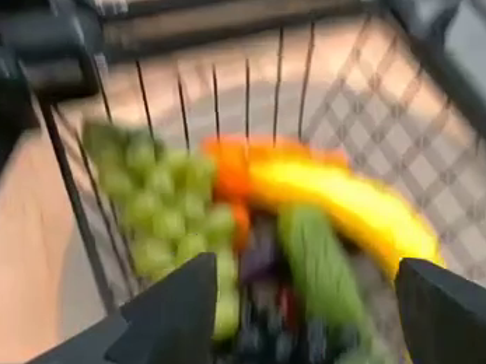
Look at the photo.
[request] Want the yellow banana farther from the image centre? Push it from which side, left or right?
[reply] left
[request] Which half of a mirrored copy of this photo contains the yellow banana, right or left?
[reply] left
